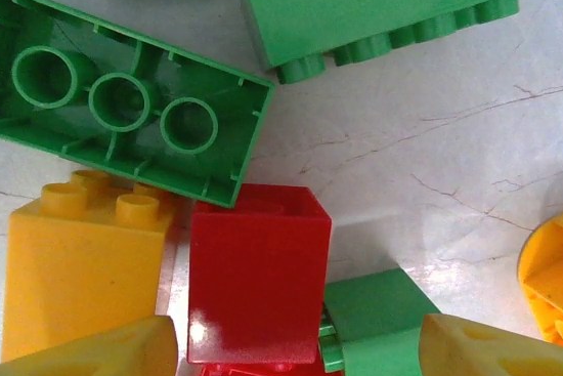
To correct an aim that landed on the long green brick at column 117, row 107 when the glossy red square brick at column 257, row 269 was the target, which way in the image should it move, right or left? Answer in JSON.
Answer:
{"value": "right"}
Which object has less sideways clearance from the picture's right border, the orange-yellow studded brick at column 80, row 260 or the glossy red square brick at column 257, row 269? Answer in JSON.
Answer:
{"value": "the glossy red square brick"}
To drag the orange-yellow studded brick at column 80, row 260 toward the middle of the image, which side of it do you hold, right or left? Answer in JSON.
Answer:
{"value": "right"}
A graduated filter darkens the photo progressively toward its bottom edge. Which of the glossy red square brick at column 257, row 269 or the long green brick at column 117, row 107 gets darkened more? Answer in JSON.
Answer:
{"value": "the glossy red square brick"}
